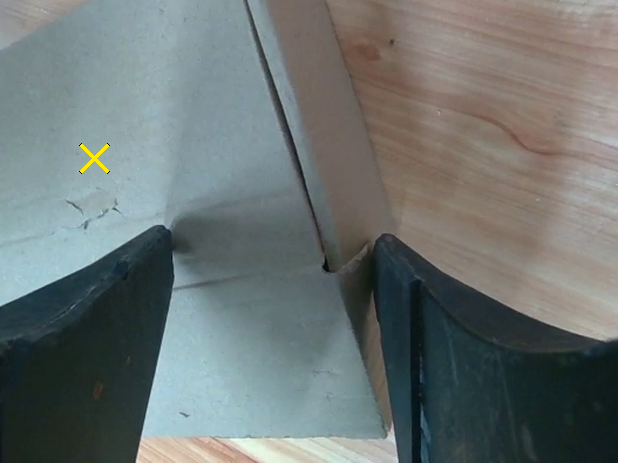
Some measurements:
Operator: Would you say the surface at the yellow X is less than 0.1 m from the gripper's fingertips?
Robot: Yes
